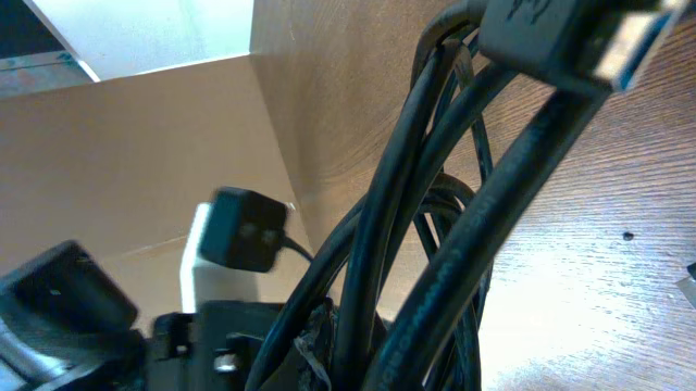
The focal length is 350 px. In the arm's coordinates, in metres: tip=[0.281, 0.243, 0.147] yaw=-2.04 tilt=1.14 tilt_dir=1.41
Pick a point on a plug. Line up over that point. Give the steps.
Plug: at (581, 43)
Going straight down, the gripper lands at: (693, 173)
Offset right in the image: about 0.014 m, after correcting for the viewing angle (in raw pixels, the point is left of the landing spot)
Offset up in the image: about 0.072 m
Image right, in the arm's axes = (cos(yaw), sin(yaw)) = (cos(-2.04), sin(-2.04)) = (-0.452, -0.892)
Image up, in the arm's axes = (-sin(yaw), cos(yaw)) = (0.892, -0.452)
Move = offset right * image right + offset up * image up = 0.014 * (-0.452, -0.892) + 0.072 * (0.892, -0.452) = (0.058, -0.045) m
Goal = tip + move = (0.281, 0.243) + (0.058, -0.045) = (0.339, 0.198) m
Distance to move = sqrt(0.058^2 + (-0.045)^2) = 0.073 m
Already lined up (within 0.02 m)? 0.073 >= 0.02, so no
